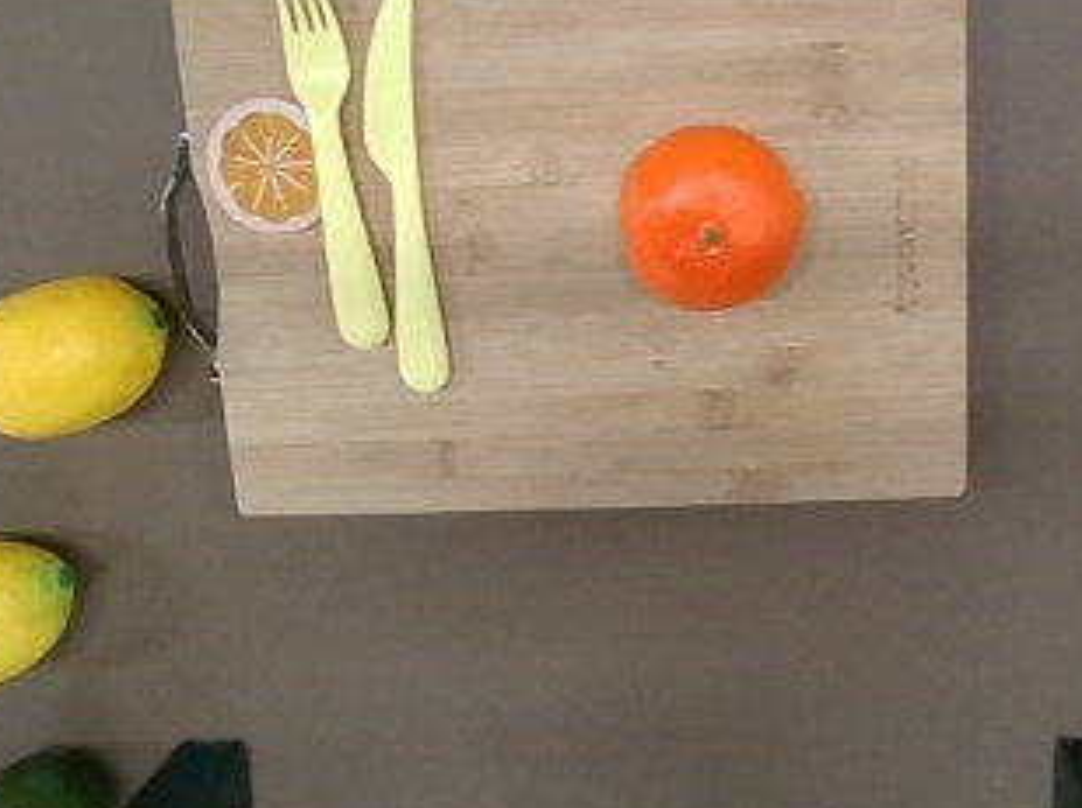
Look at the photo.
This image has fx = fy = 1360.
A gripper closing on the orange located at [712, 204] needs an opening of about 71mm.
From the viewpoint of this photo, the orange located at [712, 204] is 523mm away.
